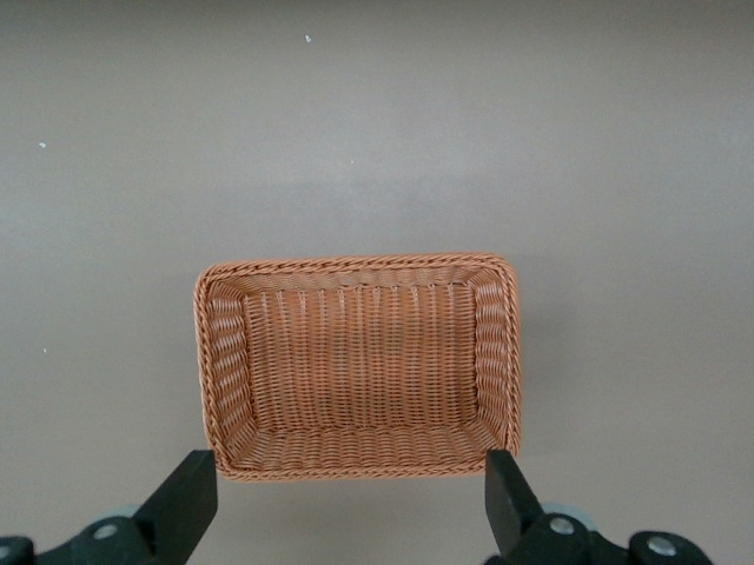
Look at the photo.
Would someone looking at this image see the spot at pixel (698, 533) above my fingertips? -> no
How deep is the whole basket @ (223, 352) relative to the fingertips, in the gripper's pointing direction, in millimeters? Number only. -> 339
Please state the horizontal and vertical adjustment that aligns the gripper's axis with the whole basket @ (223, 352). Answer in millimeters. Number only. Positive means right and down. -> [-165, 40]
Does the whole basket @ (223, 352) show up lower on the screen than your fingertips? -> no
